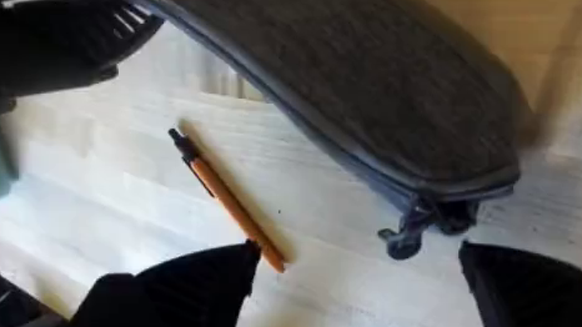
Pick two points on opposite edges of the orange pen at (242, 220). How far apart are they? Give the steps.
Real size ≈ 14.7 cm
Endpoints: (170, 130), (283, 271)
Apparent size = √((283 − 170)² + (271 − 130)²) = 181 px
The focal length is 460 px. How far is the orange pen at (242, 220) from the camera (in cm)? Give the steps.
Distance from the camera = focal length × real size / apparent size = 460 × 14.7 / 181 = 37.4 cm
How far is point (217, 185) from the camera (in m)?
0.36
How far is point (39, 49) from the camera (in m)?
0.22
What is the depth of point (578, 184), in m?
0.22
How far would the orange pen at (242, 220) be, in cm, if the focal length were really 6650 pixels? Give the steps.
Distance from the camera = focal length × real size / apparent size = 6650 × 14.7 / 181 = 540.1 cm
